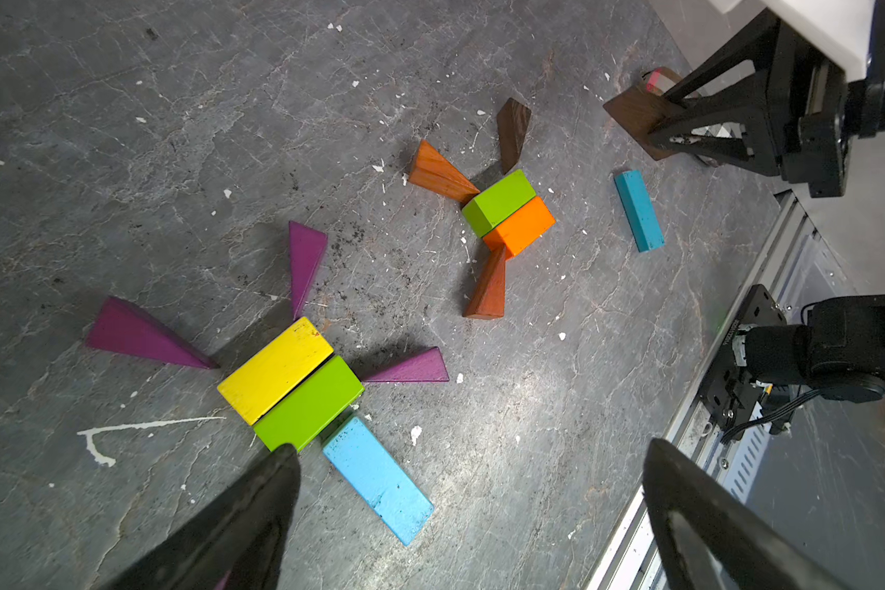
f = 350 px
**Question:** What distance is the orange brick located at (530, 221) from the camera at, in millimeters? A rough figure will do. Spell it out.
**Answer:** Three hundred fourteen millimetres

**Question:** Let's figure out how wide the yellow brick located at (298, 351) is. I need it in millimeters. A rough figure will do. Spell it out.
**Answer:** Twenty-nine millimetres

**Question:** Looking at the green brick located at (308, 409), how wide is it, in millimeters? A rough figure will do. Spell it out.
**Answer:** Twenty-nine millimetres

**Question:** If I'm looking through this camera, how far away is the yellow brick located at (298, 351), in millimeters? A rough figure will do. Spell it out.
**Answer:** Two hundred twenty millimetres

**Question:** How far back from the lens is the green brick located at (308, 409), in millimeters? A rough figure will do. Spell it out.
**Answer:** Two hundred fifteen millimetres

